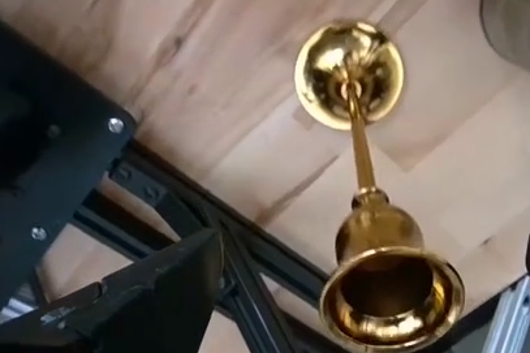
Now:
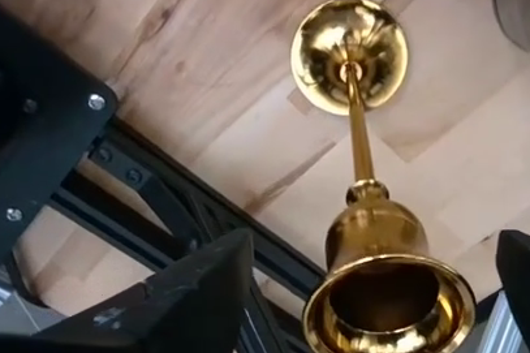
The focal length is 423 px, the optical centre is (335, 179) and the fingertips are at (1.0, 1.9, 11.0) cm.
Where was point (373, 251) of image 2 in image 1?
[376, 245]
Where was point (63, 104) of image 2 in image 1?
[84, 129]
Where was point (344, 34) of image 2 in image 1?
[343, 55]
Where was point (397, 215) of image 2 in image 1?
[397, 216]
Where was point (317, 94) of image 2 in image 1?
[319, 110]
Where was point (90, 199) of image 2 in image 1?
[110, 217]
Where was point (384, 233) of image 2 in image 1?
[385, 231]
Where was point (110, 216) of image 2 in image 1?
[129, 233]
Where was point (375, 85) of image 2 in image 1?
[374, 100]
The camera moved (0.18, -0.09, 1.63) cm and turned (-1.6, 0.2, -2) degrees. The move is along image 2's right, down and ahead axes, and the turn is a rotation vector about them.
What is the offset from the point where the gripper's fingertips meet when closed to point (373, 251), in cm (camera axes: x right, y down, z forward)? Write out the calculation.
Same point in image 1: (376, 245)
Lens distortion: small
Without the rotation = (376, 245) rotated by (1.6, -0.2, 2) degrees = (372, 234)
Disparity in y = 234 − 251 = -17 px
Pixels from centre = 234 − 179 = 55 px
Depth = (focal length × move down − pixels from centre × move ahead) ÷ disparity = (423 × (-0.09) − 55 × 1.63) ÷ (-17) = (-38.07 − 89.65) ÷ (-17) = -127.72 ÷ (-17) = 7.5 cm
Right of the camera = (x − centre x) × depth ÷ focal length = (373 − 335) × 7.5 ÷ 423 = 0.7 cm
Down from the camera = (y − centre y) × depth ÷ focal length = (251 − 179) × 7.5 ÷ 423 = 1.3 cm
From the fingertips = (right, down, depth) − fingertips = (0.7, 1.3, 7.5) − (1.0, 1.9, 11.0) = (-0.3, -0.6, -3.5) cm
Between the fingers? maybe
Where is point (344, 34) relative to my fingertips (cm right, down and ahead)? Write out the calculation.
Same point in image 1: (343, 55)
Lens distortion: small
Without the rotation = (343, 55) rotated by (1.6, -0.2, 2) degrees = (346, 42)
Disparity in y = 42 − 34 = 8 px, too small to triangulate
Depth ≈ 23.2 cm
Right of the camera = (x − centre x) × depth ÷ focal length = (344 − 335) × 23.2 ÷ 423 = 0.5 cm
Down from the camera = (y − centre y) × depth ÷ focal length = (34 − 179) × 23.2 ÷ 423 = -8.0 cm
From the fingertips = (right, down, depth) − fingertips = (0.5, -8.0, 23.2) − (1.0, 1.9, 11.0) = (-0.5, -9.9, 12.2) cm
Between the fingers? no
